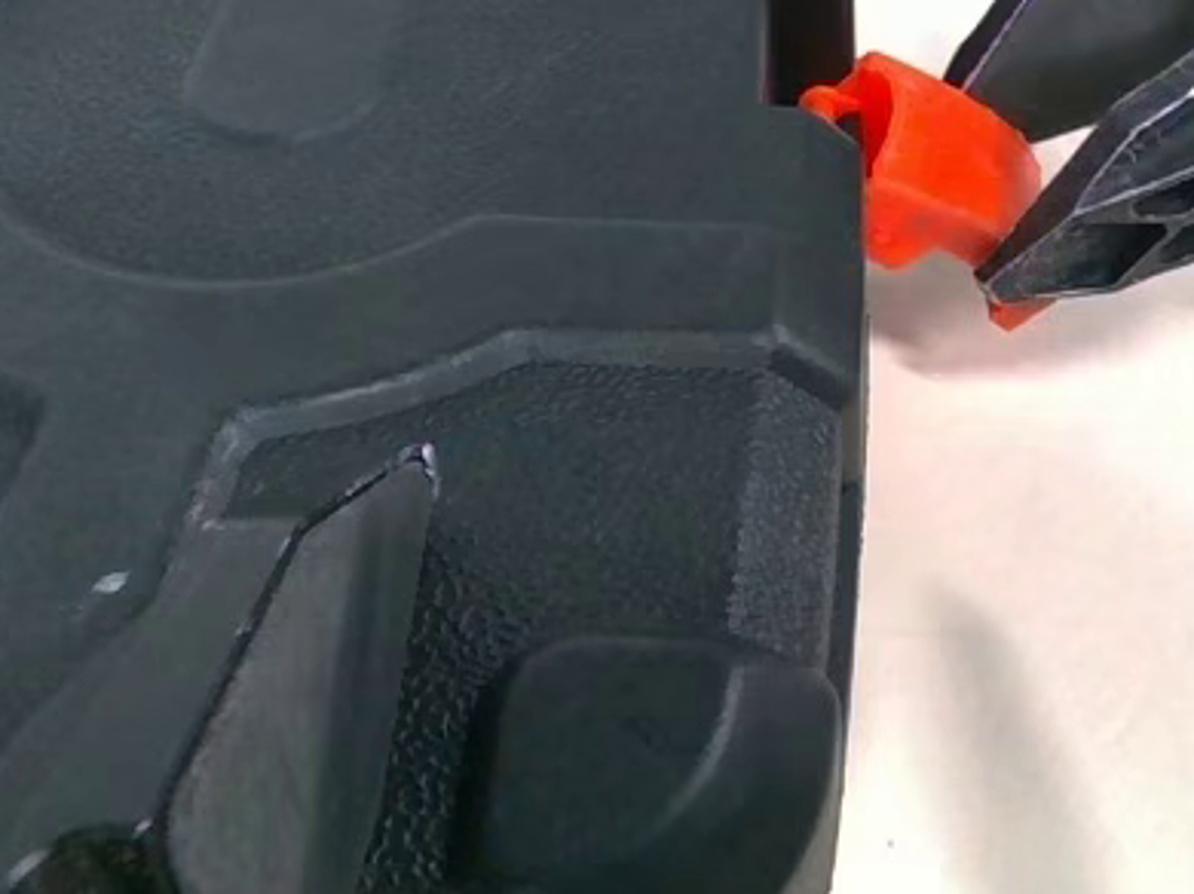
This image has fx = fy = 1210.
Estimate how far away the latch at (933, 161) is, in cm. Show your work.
Physical size ≈ 3.3 cm
Edges: (889, 57), (979, 268)
Size in pixels = sqrt((979 - 889)^2 + (268 - 57)^2) = 229 px
Distance = focal length * physical size / size in pixels = 1210 * 3.3 / 229 = 17.4 cm
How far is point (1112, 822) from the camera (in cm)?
15.4
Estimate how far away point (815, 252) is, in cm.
12.7
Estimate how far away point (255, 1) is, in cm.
14.9
